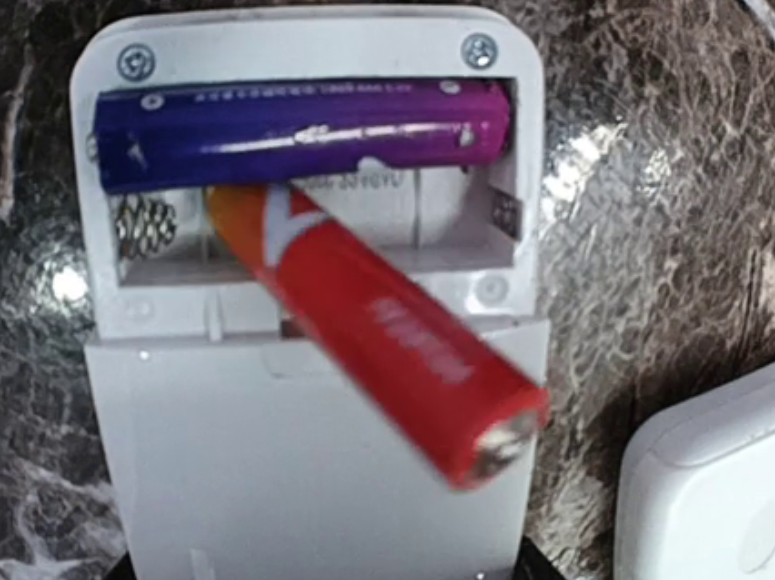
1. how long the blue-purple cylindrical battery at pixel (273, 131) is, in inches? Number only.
1.7
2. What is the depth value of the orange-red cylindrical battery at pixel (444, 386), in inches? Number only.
1.7
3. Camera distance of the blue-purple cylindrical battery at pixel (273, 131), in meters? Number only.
0.062
